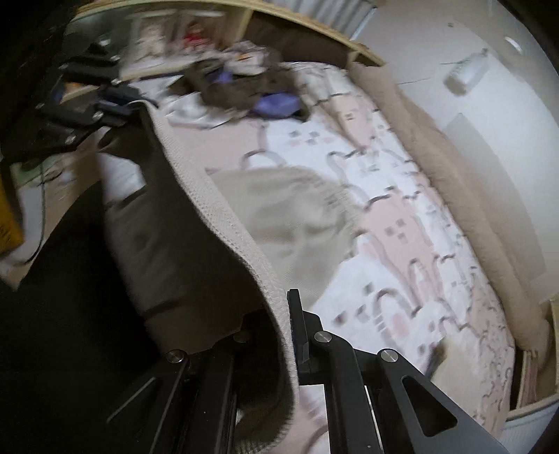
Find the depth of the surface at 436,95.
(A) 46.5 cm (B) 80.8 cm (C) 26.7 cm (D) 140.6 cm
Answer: (B) 80.8 cm
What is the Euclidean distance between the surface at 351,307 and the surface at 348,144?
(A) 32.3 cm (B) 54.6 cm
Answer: (B) 54.6 cm
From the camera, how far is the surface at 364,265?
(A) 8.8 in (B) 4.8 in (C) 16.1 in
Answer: (C) 16.1 in
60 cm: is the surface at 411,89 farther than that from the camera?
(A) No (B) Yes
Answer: (B) Yes
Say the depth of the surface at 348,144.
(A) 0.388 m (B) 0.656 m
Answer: (B) 0.656 m
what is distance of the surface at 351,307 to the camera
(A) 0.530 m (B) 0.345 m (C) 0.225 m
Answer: (B) 0.345 m
